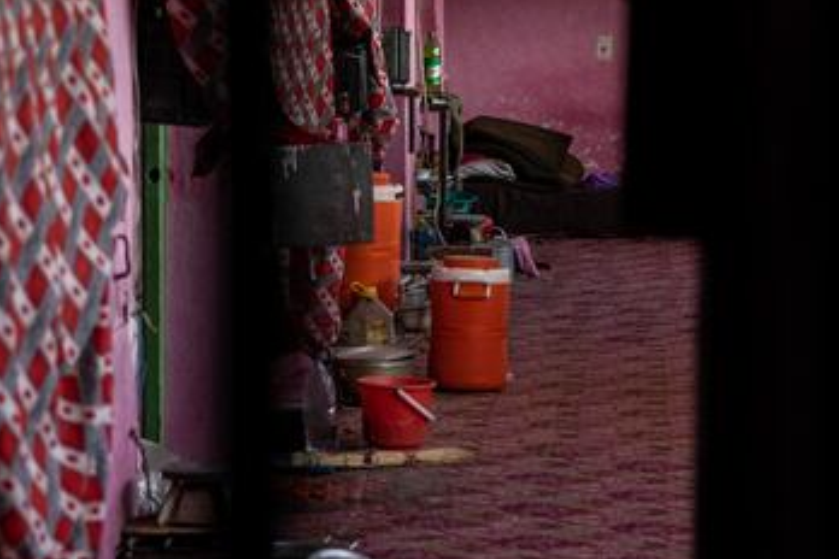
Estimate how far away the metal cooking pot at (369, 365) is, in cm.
747.3
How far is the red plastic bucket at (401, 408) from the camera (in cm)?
678.1
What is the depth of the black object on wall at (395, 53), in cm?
1029.7
